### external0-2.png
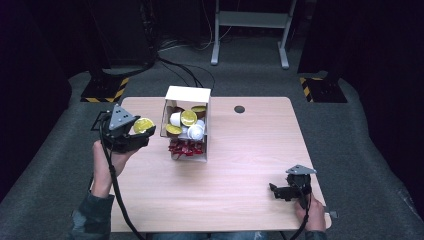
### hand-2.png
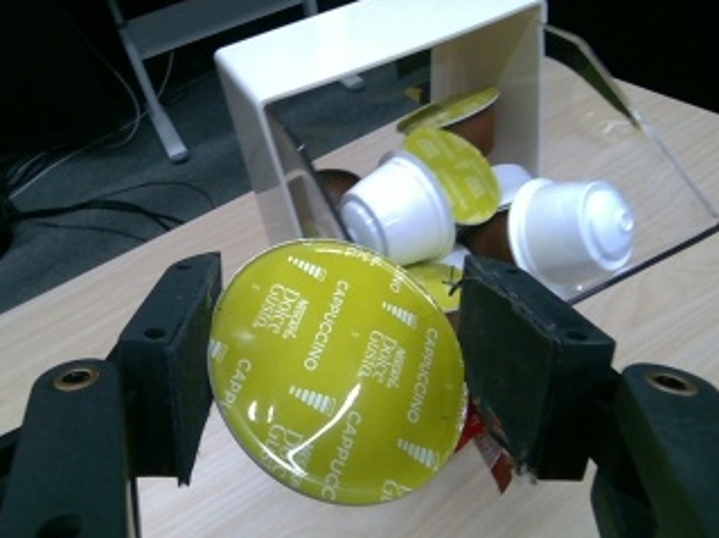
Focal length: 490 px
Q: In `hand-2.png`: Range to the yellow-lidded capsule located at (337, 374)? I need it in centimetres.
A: ~8.9 centimetres
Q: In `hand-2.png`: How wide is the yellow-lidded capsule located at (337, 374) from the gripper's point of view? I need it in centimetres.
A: ~4.9 centimetres
